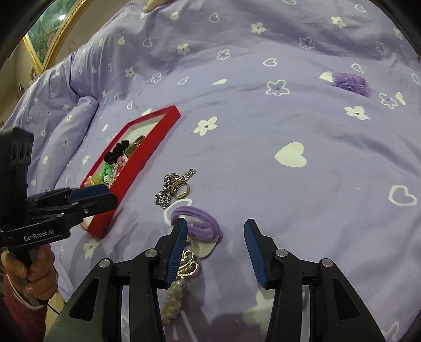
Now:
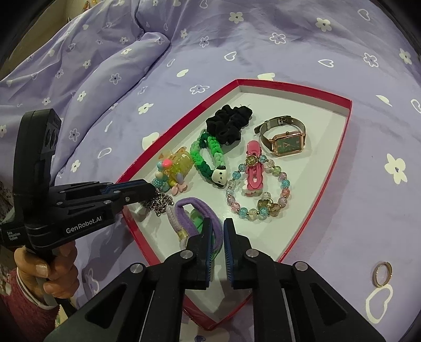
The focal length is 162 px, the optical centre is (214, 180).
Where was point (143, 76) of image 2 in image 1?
[85, 135]
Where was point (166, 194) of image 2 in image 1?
hidden
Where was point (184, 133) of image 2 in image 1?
[101, 167]
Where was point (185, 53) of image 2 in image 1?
[107, 110]
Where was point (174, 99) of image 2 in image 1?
[99, 148]
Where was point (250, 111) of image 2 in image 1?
[128, 141]
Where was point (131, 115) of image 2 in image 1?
[79, 166]
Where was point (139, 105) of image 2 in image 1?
[82, 158]
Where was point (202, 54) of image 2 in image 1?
[116, 108]
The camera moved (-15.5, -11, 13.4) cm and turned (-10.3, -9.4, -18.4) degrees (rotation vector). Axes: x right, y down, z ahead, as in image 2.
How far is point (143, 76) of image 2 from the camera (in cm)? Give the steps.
Same point in image 1: (85, 135)
Lens distortion: too large to triangulate
Depth ≈ 50.3 cm
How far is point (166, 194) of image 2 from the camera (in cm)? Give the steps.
Same point in image 1: hidden, so can't triangulate
Depth ≈ 18.6 cm
